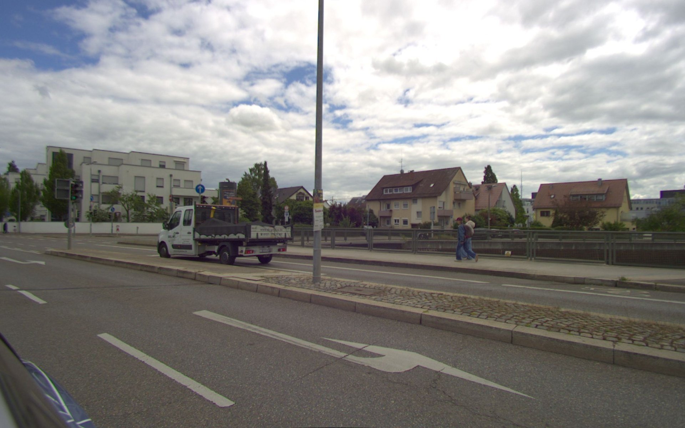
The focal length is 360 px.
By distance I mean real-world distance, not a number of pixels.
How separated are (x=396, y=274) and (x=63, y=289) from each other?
340 inches

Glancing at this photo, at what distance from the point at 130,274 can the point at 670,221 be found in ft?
222

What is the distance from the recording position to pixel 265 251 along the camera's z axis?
1138 cm

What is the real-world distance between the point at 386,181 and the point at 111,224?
45686 millimetres

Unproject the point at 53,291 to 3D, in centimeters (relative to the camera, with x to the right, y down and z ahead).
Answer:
(-636, 171, 798)

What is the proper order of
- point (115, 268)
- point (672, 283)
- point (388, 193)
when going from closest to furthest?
1. point (672, 283)
2. point (115, 268)
3. point (388, 193)

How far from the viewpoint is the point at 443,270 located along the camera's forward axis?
468 inches

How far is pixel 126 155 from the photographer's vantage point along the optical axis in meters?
56.5

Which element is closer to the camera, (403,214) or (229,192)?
(229,192)

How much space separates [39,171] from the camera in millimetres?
66966

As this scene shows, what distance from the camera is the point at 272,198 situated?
78.7 metres

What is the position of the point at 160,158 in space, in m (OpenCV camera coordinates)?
(-28.76, -8.58, 57.78)

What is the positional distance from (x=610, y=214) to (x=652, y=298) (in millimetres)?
67348

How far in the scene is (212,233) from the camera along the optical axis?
41.8 feet

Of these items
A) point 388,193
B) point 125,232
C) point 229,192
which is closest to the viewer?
point 229,192

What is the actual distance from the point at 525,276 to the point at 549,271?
801 millimetres

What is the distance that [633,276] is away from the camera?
9431 mm

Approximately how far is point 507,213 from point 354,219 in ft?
104

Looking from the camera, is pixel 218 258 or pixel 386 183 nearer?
pixel 218 258

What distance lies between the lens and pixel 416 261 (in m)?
13.7

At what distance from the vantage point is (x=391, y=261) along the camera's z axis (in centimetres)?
1366

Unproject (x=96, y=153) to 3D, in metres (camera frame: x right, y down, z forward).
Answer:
(-36.35, -8.71, 53.82)

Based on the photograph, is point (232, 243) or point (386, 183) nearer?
point (232, 243)
